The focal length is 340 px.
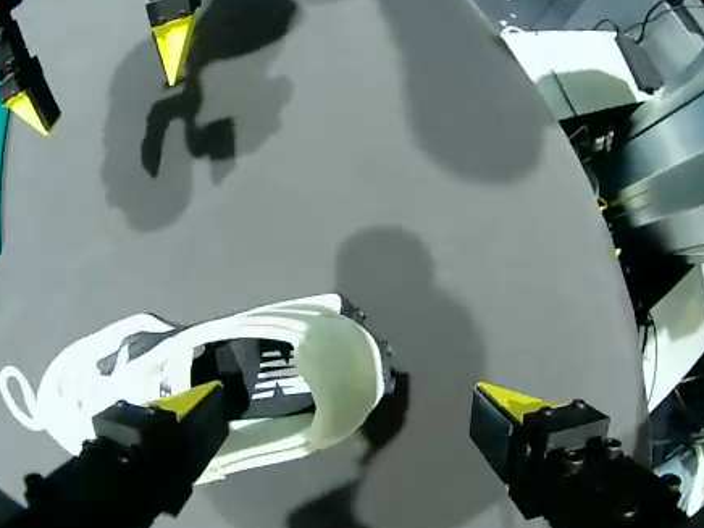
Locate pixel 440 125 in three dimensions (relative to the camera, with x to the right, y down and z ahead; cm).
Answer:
(7.2, -11.6, 26.1)

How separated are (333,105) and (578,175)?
23.0 cm

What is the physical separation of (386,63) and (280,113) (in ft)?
0.35

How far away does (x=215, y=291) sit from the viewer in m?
0.24

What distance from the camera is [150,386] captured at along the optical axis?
0.470 ft

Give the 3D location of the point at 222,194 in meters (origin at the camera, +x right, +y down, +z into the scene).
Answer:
(-0.102, -0.054, 0.251)

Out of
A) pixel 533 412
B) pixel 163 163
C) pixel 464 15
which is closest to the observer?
pixel 533 412

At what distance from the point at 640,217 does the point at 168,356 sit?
2.229ft

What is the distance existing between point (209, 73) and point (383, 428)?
34.1 centimetres

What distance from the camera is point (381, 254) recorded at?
24.8cm

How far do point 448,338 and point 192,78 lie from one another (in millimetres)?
321

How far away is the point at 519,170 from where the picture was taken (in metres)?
0.26

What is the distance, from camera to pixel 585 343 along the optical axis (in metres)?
0.24

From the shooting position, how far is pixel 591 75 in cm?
51.7

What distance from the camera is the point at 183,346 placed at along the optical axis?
0.486 ft

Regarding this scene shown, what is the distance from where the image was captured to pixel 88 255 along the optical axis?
0.24 metres

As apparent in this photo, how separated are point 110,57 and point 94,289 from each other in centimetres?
27.0

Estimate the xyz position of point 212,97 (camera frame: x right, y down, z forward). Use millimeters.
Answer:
(-126, -148, 261)

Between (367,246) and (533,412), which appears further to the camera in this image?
(367,246)

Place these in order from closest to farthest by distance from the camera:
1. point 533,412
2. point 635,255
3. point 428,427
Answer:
point 533,412
point 428,427
point 635,255

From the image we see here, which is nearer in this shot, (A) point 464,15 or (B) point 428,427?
(B) point 428,427

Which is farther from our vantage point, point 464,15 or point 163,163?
point 464,15

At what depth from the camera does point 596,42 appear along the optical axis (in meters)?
0.53
